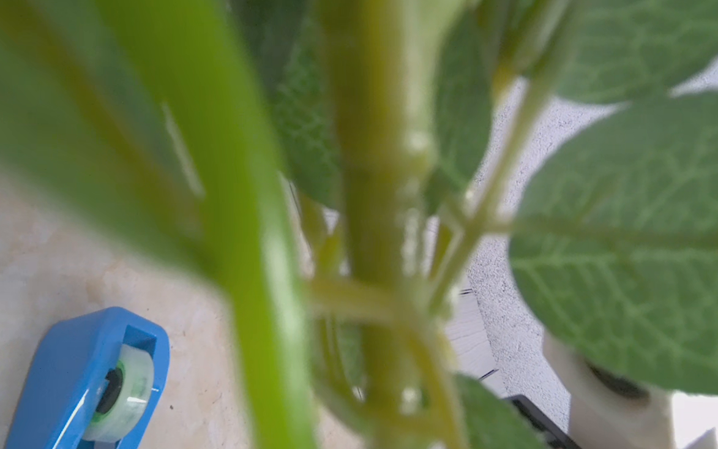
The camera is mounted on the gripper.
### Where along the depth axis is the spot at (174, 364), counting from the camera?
Approximately 331 millimetres.

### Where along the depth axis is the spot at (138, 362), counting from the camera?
Approximately 233 millimetres.

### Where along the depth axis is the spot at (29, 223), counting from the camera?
Approximately 258 millimetres.

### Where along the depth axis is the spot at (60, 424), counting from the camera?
Approximately 202 millimetres.

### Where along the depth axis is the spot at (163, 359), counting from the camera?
Approximately 260 millimetres.

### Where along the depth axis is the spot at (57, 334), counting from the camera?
Approximately 238 millimetres.

